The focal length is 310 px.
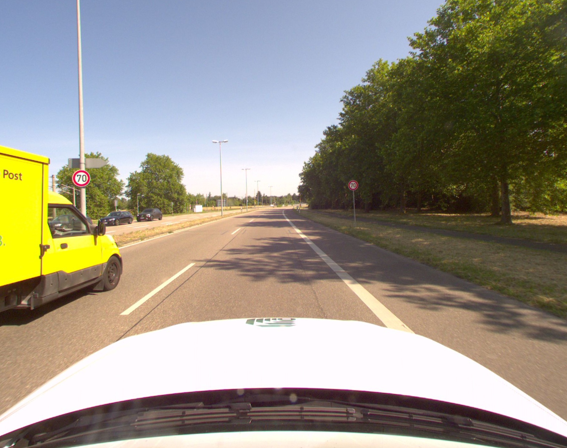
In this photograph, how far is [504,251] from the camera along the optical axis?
9.43m

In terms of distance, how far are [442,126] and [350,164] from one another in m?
12.6

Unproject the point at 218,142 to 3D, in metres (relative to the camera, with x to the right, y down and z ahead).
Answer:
(-8.95, -11.05, 40.57)

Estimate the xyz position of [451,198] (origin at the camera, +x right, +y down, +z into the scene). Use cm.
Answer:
(2226, -340, 4205)

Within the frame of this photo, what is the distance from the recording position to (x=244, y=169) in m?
71.9

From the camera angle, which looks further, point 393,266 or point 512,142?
point 512,142

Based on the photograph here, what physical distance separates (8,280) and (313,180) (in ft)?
202

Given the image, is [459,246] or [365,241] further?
[365,241]

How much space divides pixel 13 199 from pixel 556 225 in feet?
89.4

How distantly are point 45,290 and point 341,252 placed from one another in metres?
7.78

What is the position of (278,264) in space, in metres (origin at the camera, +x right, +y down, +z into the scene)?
(-0.16, 1.01, 8.01)

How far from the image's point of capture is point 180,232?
57.4ft

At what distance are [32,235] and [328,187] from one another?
47.7 metres

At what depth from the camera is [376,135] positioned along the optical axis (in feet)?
105

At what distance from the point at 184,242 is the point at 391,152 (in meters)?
17.9

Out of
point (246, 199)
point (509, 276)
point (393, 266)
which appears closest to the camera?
point (509, 276)

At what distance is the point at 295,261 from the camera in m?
8.29

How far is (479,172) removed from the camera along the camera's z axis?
61.2 ft

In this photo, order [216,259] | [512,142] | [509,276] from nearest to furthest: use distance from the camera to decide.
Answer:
[509,276] < [216,259] < [512,142]

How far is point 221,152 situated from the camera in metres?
40.6

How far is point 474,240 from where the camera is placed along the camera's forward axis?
38.8 feet

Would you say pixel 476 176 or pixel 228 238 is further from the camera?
pixel 476 176

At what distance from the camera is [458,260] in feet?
25.8
